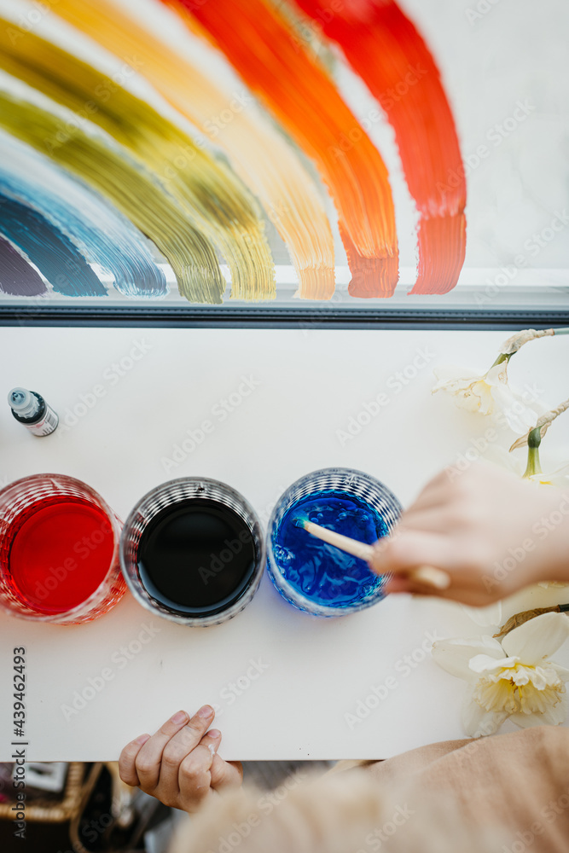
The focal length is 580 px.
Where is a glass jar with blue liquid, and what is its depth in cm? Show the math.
Pixel: (318, 559)
Opposite edges: (308, 612), (349, 468)
Size in the image = √((349 − 308)² + (612 − 468)²) = 150 px
Physical size ≈ 9.6 cm
Distance = focal length × physical size ÷ size in the image = 580 × 9.6 ÷ 150 = 37.1 cm
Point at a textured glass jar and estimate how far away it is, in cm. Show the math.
Pixel: (316, 487)
Opposite edges: (298, 608), (354, 470)
Size in the image = √((354 − 298)² + (608 − 470)²) = 149 px
Physical size ≈ 9.3 cm
Distance = focal length × physical size ÷ size in the image = 580 × 9.3 ÷ 149 = 36.2 cm
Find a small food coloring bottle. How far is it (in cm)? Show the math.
Pixel: (32, 411)
Opposite edges: (10, 391), (53, 430)
Size in the image = √((53 − 10)² + (430 − 391)²) = 58 px
Physical size ≈ 3.8 cm
Distance = focal length × physical size ÷ size in the image = 580 × 3.8 ÷ 58 = 38.0 cm
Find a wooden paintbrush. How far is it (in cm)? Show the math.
Pixel: (368, 552)
Opposite edges: (294, 521), (449, 584)
Size in the image = √((449 − 294)² + (584 − 521)²) = 167 px
Physical size ≈ 8.8 cm
Distance = focal length × physical size ÷ size in the image = 580 × 8.8 ÷ 167 = 30.6 cm
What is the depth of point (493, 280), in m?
0.440
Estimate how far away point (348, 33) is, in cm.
37.0
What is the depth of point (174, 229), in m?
0.406
